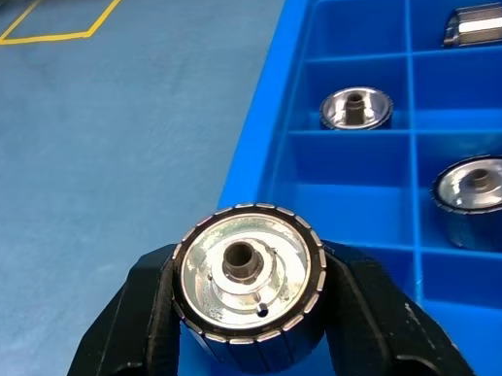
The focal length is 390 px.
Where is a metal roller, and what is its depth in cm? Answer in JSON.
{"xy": [251, 263], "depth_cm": 8.4}
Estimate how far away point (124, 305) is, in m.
0.073
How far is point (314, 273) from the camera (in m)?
0.083
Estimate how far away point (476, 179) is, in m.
0.157
